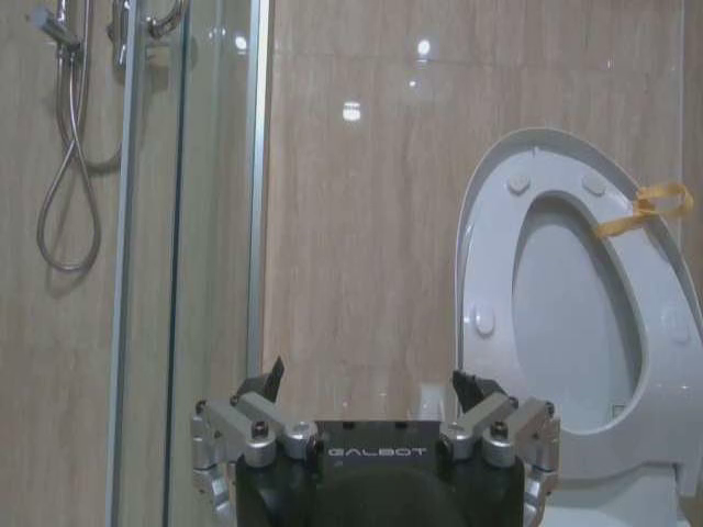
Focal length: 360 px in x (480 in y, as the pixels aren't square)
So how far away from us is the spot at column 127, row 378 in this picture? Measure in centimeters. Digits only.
42.1
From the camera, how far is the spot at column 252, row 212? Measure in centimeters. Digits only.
83.7
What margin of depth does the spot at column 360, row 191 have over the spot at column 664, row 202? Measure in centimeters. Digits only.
31.2
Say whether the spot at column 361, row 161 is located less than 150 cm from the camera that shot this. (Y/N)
Y
